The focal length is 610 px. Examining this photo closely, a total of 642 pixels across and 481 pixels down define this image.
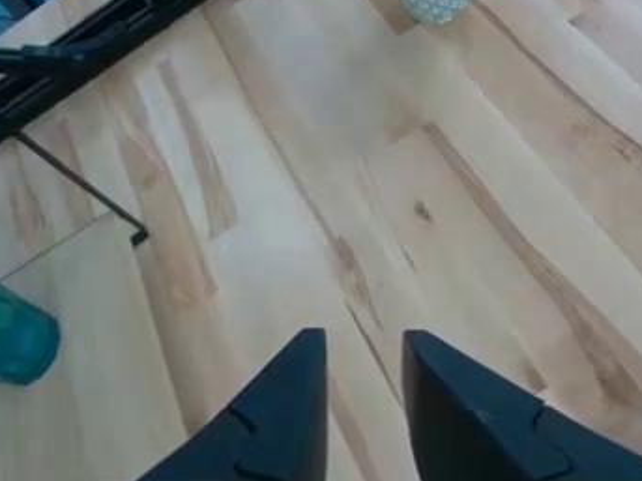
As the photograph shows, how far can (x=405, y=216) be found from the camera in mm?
465

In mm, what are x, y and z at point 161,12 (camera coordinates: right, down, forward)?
(-172, -247, 662)

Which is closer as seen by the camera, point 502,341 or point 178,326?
point 502,341

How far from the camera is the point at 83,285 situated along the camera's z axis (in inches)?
19.41

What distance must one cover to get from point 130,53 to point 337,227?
355 millimetres

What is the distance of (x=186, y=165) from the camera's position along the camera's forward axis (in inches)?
22.49

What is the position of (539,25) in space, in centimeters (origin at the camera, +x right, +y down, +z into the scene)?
(17.7, -17.4, 49.5)

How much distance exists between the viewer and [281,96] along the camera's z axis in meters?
0.56

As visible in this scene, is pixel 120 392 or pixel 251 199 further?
pixel 251 199

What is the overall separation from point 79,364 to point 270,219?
0.610 ft

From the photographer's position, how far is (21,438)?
0.45 m

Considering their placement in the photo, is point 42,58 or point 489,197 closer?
point 489,197

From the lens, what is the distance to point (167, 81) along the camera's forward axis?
0.63m

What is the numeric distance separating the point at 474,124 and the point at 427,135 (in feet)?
0.12

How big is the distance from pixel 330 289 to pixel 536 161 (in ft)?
0.58

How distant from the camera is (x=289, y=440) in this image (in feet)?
0.22

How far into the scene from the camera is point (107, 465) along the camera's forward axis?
0.42 meters

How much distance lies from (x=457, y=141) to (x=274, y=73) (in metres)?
0.20

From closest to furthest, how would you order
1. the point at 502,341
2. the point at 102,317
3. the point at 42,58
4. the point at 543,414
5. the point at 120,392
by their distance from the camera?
the point at 543,414
the point at 502,341
the point at 120,392
the point at 102,317
the point at 42,58

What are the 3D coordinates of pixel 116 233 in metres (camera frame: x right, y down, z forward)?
(-0.169, -0.006, 0.505)

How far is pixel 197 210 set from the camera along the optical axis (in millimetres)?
542

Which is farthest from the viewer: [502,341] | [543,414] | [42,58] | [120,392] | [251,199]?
[42,58]
